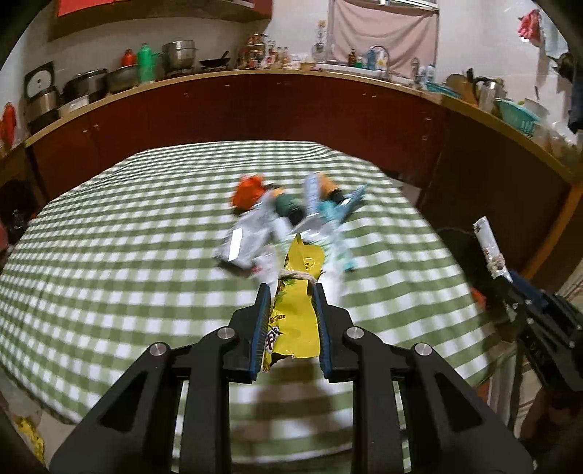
[request] distance the crinkly yellow wrapper @ (295, 321) and the spot at pixel (175, 341)
In centimeters, please.
[reply] I'd say 12.0cm.
[request] Tell me how far it is between the spot at pixel (258, 57) and the spot at pixel (225, 128). In centimeters, please.
[reply] approx 96.0cm
[request] Tell me if the crinkly yellow wrapper @ (295, 321) is farther away than the spot at pixel (436, 81). Reply YES or NO.
[reply] NO.
